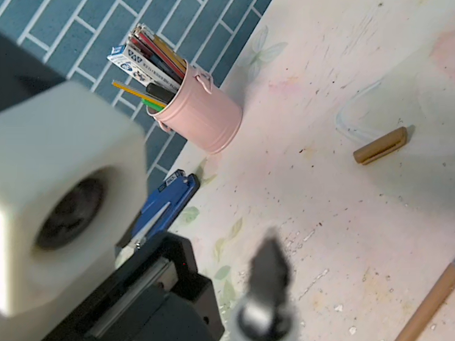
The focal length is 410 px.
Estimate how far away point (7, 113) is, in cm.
7.6
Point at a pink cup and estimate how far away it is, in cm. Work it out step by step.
Pixel: (201, 114)
Opposite edges: (176, 93), (233, 138)
Size in the image = sqrt((233 - 176)^2 + (138 - 93)^2) = 73 px
True size: about 11.0 cm
Distance = focal length * true size / size in the image = 410 * 11.0 / 73 = 61.8 cm
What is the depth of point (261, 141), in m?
0.577
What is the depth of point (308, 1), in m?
0.665
